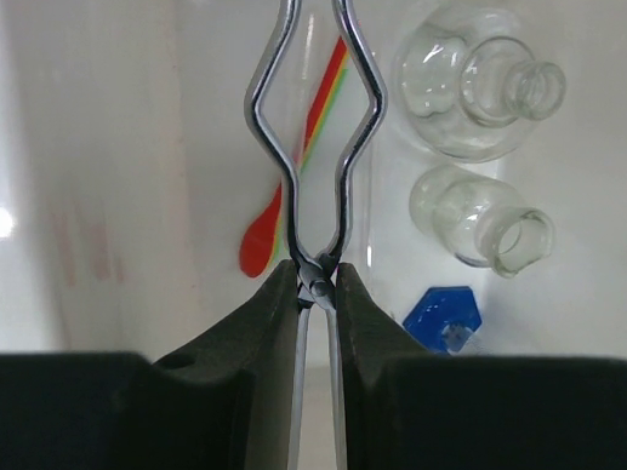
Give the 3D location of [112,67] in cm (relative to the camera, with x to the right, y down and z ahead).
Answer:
(-9.4, -7.9, 22.1)

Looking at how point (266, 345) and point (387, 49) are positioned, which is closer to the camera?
point (266, 345)

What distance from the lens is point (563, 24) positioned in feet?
0.71

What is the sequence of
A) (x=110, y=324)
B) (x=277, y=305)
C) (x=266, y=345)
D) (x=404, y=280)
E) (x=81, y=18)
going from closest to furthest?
(x=266, y=345), (x=277, y=305), (x=81, y=18), (x=110, y=324), (x=404, y=280)

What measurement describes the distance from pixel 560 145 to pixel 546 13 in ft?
0.22

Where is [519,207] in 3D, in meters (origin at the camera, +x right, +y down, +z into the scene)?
(0.094, -0.012, 0.210)

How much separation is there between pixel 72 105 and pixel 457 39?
18.0 centimetres

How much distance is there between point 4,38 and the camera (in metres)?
0.21

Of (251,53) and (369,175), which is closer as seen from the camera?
(251,53)

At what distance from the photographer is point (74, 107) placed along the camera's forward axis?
8.79 inches

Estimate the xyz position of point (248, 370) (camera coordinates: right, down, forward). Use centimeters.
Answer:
(-0.9, 2.0, 7.0)

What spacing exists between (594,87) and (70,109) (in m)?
0.24

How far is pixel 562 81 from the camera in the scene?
175 millimetres

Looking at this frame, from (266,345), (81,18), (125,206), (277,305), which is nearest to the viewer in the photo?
(266,345)

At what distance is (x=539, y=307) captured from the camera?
267 mm

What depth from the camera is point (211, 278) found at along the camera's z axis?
26.9 cm

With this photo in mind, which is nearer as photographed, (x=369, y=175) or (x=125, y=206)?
(x=125, y=206)

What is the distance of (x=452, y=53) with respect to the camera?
7.92 inches

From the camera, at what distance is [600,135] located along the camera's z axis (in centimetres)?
21.0

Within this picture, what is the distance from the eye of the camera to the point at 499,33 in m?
0.19

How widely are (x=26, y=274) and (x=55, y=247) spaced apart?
0.066ft

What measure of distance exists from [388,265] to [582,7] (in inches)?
6.68

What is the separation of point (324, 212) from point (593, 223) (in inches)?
5.49
